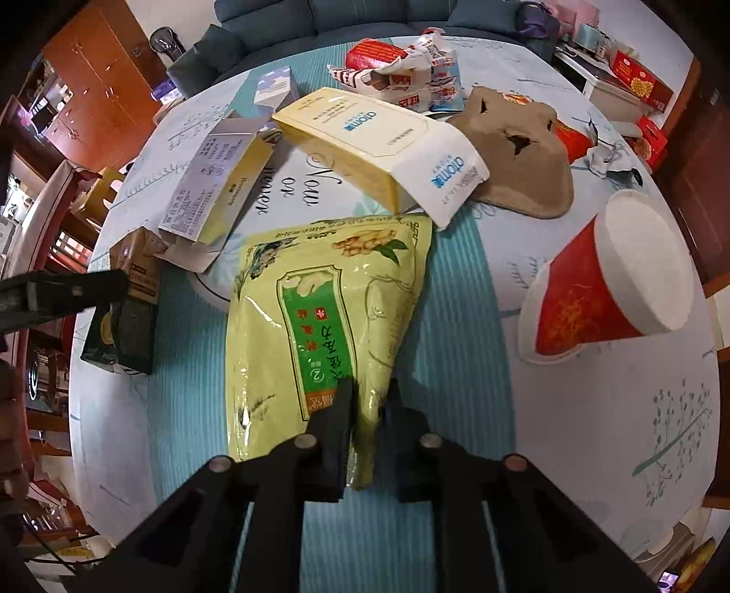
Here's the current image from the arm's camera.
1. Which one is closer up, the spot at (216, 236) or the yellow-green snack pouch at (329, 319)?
the yellow-green snack pouch at (329, 319)
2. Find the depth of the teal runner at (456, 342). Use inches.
5.3in
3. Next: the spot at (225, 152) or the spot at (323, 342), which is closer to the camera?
the spot at (323, 342)
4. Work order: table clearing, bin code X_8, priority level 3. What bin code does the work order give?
The bin code is X_8.
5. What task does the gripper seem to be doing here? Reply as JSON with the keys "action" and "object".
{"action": "grasping or handling", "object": "yellow-green pouch"}
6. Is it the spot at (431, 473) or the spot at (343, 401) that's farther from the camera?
the spot at (343, 401)
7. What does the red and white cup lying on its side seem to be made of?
Paper or thin card
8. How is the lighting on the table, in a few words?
Fairly even indoor light
